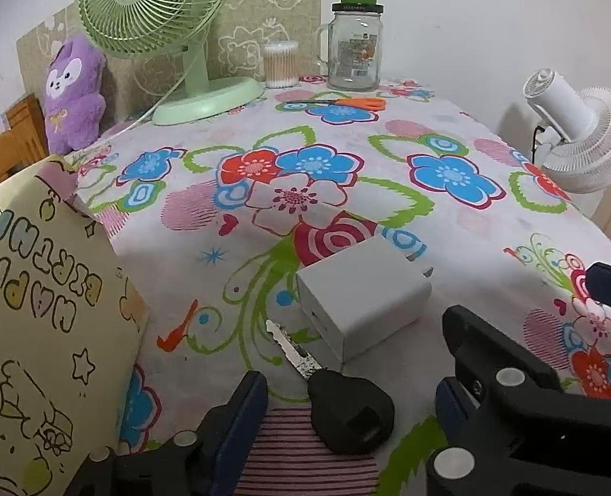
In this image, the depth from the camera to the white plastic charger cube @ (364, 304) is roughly 11.6 cm.
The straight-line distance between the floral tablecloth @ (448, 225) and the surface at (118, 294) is 18.8 cm.
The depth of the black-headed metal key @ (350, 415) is 10.1 cm.
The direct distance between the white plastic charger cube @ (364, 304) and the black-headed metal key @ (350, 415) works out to 4.3 cm.
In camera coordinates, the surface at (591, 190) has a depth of 43.0 cm.
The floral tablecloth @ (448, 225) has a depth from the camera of 18.4 cm.
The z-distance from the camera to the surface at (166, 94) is 39.4 cm.
